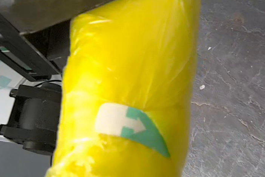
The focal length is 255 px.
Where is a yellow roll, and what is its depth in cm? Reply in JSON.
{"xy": [126, 100], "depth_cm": 10.1}
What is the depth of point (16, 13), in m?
0.11
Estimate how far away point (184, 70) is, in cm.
11.3
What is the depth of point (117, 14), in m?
0.12
